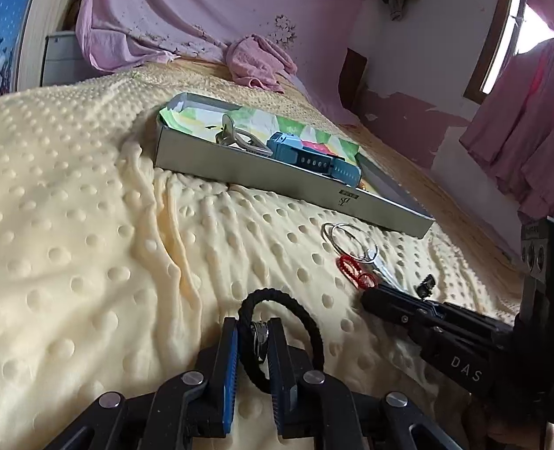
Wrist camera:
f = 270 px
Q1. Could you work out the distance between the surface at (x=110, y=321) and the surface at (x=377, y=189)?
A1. 438 millimeters

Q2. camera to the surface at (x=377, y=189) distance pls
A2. 441 millimeters

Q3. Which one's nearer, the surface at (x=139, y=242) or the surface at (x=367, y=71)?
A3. the surface at (x=139, y=242)

